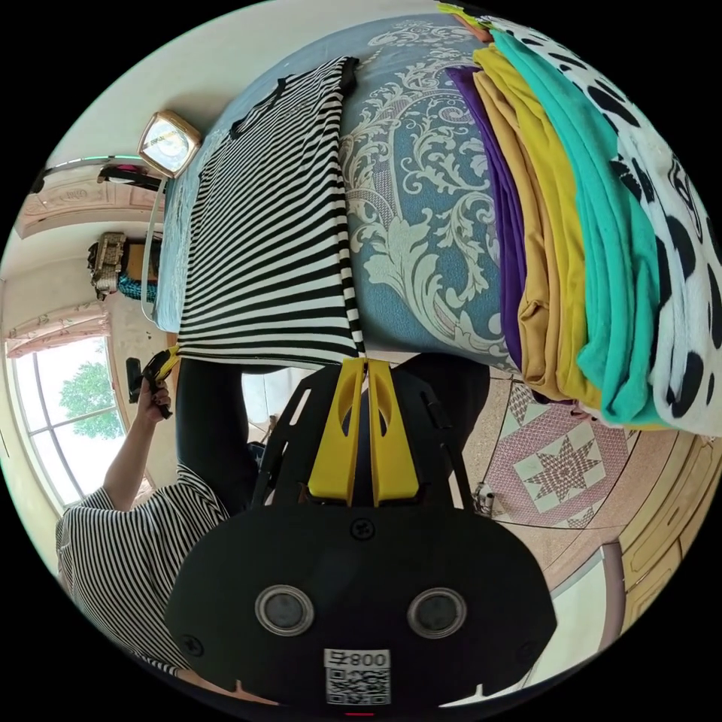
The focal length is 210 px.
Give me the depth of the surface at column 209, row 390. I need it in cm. 42.2 cm
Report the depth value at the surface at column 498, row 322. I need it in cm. 15.0 cm
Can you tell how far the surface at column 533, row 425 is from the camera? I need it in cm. 60.7 cm
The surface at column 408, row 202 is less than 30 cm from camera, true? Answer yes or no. yes
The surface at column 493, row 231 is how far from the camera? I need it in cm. 13.6 cm
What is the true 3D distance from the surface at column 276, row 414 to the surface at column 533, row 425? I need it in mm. 1407 mm
